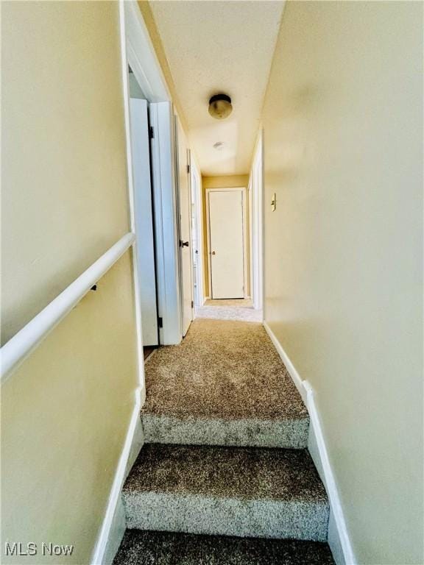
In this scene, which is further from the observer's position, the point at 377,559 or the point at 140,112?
the point at 140,112

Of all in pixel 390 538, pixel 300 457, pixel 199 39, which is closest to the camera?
pixel 390 538

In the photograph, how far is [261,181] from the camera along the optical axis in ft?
8.55

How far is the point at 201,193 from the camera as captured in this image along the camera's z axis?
455cm

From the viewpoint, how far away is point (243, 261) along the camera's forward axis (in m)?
4.86

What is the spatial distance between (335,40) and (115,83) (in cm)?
82

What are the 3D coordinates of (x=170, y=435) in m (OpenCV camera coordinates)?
(-0.20, 0.73, 1.20)

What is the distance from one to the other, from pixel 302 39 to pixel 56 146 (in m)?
1.28

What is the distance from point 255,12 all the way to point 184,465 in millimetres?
2443

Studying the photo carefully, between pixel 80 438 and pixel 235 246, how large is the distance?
4316 mm

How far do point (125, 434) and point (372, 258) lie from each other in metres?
1.11

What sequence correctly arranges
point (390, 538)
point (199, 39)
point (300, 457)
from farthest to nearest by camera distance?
point (199, 39) > point (300, 457) > point (390, 538)

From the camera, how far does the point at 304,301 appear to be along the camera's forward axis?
125 centimetres

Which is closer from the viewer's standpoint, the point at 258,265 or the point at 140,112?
the point at 140,112

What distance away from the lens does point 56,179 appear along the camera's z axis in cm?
66

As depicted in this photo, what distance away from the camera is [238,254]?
15.9 ft

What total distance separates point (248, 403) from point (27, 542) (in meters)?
0.91

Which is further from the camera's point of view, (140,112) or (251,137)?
(251,137)

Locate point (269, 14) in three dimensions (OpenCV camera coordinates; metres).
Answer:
(0.34, -1.60, 1.50)

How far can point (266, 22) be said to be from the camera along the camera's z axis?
5.11 feet

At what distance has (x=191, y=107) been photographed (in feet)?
8.10

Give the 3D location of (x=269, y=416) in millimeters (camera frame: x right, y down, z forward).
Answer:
(265, 615, 1156)

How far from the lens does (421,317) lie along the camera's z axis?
19.9 inches
